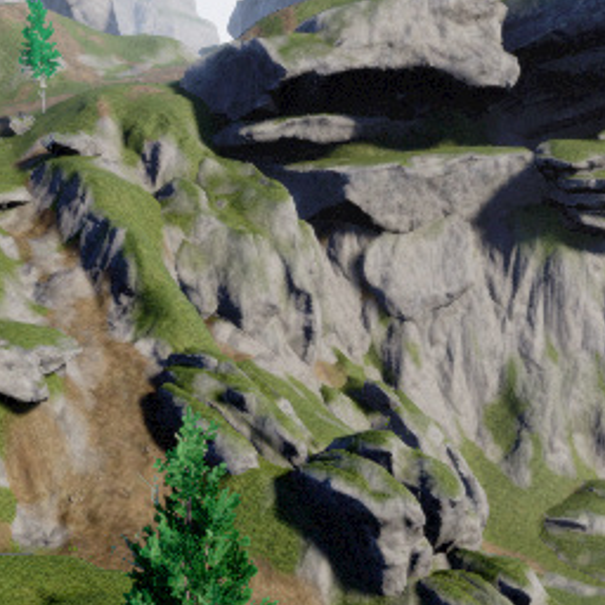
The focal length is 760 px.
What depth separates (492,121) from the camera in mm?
77607

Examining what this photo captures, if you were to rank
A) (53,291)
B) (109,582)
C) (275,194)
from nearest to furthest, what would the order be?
1. (109,582)
2. (53,291)
3. (275,194)

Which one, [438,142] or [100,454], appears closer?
[100,454]

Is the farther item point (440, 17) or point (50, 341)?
point (440, 17)

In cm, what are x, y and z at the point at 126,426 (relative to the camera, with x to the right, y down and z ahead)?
(-893, 628, 3698)

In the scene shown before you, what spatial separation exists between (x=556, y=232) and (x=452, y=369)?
14.5 metres

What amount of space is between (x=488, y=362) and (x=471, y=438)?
22.0ft

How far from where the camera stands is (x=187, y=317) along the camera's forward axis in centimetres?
4385

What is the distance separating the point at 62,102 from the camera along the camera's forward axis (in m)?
68.5

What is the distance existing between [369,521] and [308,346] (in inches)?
988

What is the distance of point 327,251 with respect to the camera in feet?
221

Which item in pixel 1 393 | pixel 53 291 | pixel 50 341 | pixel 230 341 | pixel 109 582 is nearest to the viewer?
pixel 109 582

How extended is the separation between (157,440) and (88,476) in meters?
4.10

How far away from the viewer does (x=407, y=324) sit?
66757 mm

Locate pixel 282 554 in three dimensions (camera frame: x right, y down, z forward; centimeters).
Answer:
(-97, 1117, 3307)

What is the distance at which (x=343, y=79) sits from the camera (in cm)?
6667

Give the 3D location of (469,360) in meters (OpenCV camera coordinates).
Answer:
(13.01, 5.23, 67.79)

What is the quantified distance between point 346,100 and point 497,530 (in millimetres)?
36928

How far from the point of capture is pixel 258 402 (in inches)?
1464

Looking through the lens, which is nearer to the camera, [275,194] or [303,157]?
[275,194]

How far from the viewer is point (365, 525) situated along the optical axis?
3276cm

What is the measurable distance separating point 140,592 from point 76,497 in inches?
1053

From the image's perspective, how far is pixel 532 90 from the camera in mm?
75043
